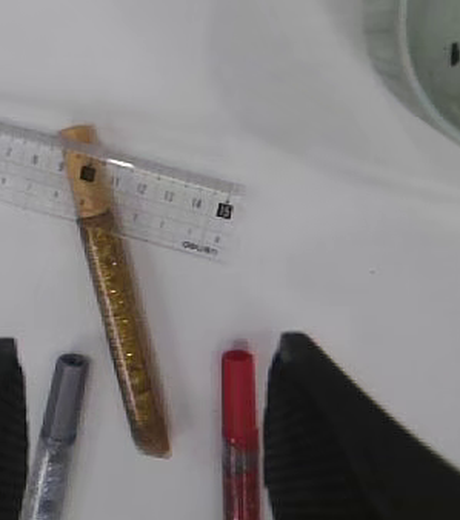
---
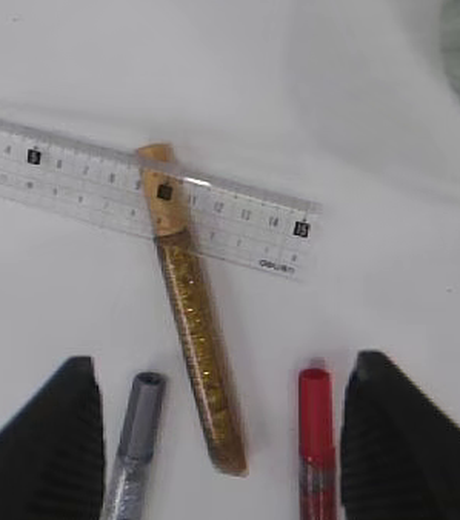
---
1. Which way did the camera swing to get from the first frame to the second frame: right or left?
left
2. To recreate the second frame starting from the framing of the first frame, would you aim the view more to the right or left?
left
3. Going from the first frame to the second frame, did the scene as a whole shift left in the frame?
no
